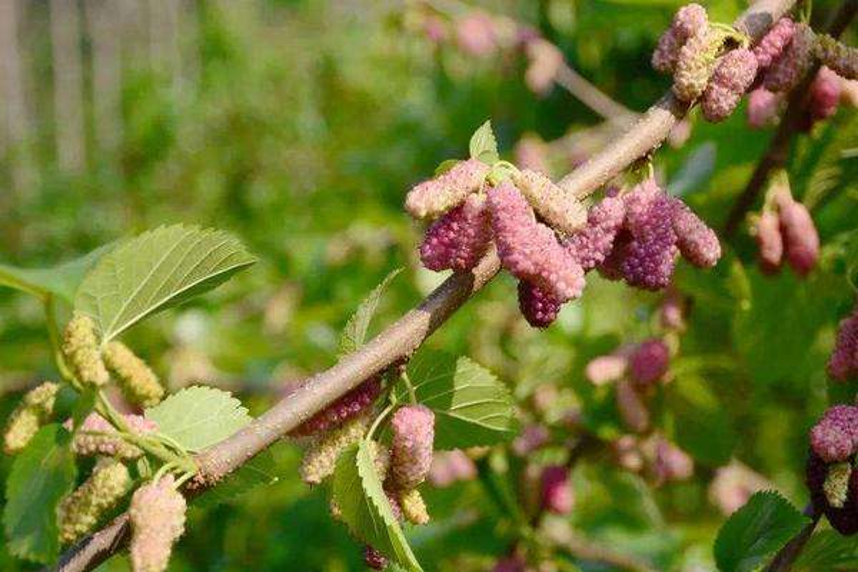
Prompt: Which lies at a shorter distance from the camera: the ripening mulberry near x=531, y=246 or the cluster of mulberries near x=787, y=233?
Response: The ripening mulberry.

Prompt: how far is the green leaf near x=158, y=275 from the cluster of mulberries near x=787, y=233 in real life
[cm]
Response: Approximately 18.8 cm.

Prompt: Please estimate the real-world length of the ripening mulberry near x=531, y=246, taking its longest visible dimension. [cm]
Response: Approximately 2.7 cm.

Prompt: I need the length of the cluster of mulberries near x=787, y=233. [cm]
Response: Approximately 2.6 cm.

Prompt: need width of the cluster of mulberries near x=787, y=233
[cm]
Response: Approximately 1.6 cm.

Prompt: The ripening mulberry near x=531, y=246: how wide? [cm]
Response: Approximately 1.2 cm.

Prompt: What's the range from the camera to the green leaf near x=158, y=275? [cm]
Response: Approximately 36.5 cm.

